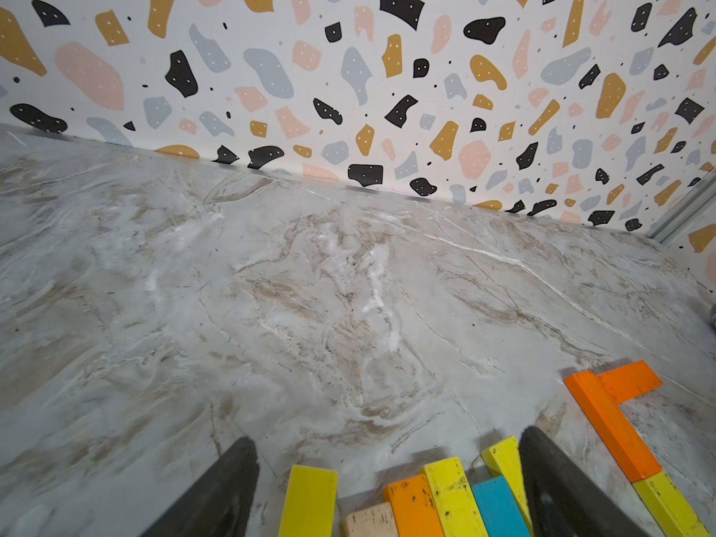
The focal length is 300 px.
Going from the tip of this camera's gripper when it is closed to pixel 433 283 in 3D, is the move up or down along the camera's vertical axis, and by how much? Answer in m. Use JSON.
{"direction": "up", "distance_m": 0.037}

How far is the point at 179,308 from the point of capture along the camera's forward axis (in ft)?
0.85

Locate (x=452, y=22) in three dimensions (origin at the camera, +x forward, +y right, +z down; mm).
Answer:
(359, 113, -272)

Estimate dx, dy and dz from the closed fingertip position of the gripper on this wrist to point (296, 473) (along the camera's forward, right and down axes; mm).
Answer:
(92, -44, 65)

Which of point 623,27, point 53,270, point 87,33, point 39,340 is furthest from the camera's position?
point 623,27

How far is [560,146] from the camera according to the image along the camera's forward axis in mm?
479

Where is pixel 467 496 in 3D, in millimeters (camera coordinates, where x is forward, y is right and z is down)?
(195, 74, 145)

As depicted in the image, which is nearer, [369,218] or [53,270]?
[53,270]

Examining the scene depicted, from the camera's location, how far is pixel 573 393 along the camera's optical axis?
0.28 m

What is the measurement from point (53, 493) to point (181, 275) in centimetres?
15.5

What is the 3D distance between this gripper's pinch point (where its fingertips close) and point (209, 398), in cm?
17.0

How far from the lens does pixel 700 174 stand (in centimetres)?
54.2

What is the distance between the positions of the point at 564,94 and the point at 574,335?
325 mm

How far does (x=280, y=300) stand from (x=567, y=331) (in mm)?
335

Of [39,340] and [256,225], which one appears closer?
[39,340]

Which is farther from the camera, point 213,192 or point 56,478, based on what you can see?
point 213,192

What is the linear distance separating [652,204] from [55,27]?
0.94 metres

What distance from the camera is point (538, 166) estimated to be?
0.50 m

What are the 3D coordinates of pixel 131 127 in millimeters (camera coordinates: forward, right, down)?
(402, -281, -164)

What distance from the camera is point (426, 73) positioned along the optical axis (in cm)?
39.3

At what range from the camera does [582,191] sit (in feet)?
1.78

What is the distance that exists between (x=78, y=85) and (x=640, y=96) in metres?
0.74

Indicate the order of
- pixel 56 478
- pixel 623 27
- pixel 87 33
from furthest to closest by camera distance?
1. pixel 623 27
2. pixel 87 33
3. pixel 56 478

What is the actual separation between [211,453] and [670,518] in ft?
1.14

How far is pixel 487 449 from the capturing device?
221 millimetres

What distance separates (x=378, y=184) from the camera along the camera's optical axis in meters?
0.49

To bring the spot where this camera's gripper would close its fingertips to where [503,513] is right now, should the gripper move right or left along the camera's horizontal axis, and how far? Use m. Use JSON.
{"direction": "right", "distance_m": 0.092}
